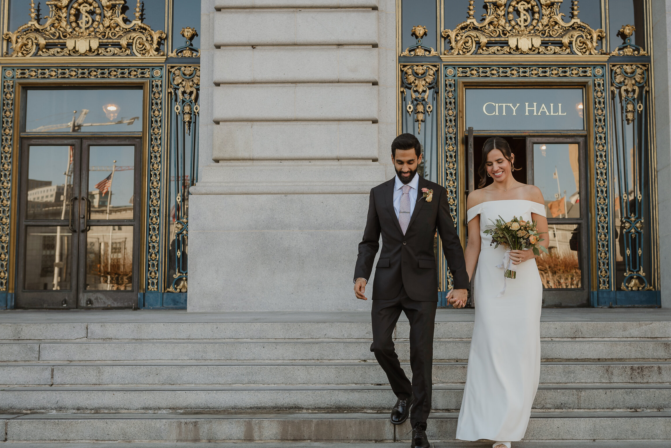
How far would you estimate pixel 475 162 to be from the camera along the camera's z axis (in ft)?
33.0

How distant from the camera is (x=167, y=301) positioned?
9.90m

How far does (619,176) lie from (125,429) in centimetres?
831

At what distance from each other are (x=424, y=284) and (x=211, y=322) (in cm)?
286

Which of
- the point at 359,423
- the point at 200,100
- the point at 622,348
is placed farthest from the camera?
the point at 200,100

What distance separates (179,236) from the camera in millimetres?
9982

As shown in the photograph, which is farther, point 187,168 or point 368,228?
point 187,168

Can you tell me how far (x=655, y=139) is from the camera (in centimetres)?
978

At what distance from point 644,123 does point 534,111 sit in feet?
5.69

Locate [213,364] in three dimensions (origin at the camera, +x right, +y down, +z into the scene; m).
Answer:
(-1.17, 1.34, 5.89)

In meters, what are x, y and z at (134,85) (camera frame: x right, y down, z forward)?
(-3.37, -2.31, 10.33)

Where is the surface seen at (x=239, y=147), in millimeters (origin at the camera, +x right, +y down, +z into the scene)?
(-1396, -1113, 8974)

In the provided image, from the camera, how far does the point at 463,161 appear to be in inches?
393

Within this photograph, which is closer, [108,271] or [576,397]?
[576,397]

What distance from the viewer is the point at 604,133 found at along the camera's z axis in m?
9.92

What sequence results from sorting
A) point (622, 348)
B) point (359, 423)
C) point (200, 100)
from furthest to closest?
1. point (200, 100)
2. point (622, 348)
3. point (359, 423)

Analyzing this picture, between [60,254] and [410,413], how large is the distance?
25.0 feet

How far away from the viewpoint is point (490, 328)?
15.3 feet

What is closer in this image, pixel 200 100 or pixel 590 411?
pixel 590 411

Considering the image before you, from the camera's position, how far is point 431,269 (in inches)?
182

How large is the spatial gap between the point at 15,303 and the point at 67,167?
2355 mm

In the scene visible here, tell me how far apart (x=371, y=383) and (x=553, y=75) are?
263 inches

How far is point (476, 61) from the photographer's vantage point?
1001 centimetres
